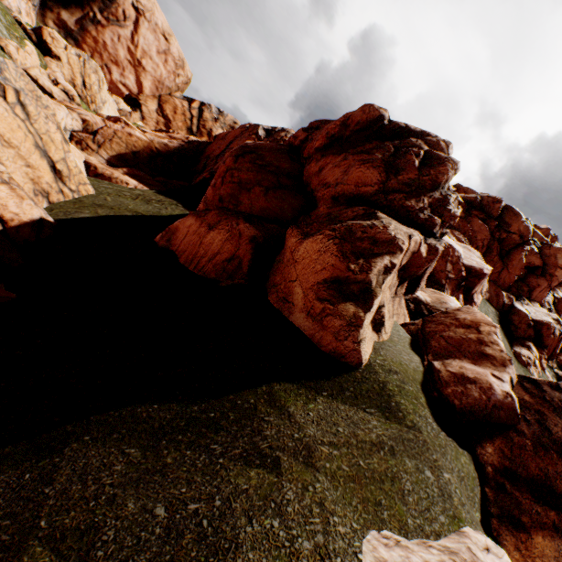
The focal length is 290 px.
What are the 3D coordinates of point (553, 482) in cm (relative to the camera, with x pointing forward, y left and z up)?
(428, -402, -297)

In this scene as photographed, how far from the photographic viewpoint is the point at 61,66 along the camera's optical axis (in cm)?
3477

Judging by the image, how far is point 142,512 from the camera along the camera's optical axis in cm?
297

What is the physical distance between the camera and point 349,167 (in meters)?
9.23

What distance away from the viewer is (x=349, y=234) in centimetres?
700

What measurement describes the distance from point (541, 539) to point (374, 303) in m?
4.08

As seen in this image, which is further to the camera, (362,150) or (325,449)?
(362,150)

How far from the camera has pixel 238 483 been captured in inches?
128

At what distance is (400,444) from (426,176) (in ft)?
24.5

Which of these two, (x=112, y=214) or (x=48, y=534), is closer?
(x=48, y=534)

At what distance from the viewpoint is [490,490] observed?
4.22 meters

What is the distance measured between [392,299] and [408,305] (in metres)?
1.36

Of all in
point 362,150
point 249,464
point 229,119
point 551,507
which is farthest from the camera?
point 229,119

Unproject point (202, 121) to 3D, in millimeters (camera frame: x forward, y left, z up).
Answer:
(56280, 14865, 30587)

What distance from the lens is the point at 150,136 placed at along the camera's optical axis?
31.0m

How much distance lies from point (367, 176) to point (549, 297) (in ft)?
212

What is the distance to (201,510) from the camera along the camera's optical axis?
2985mm

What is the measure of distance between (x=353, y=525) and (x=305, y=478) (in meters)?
0.65

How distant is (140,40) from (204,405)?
6351cm

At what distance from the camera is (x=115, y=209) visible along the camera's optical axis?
19332 mm

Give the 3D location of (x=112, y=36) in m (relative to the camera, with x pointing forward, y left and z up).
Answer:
(45.60, 26.00, 37.85)

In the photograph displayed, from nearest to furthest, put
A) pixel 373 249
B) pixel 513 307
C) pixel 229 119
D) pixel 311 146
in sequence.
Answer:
pixel 373 249 < pixel 311 146 < pixel 513 307 < pixel 229 119
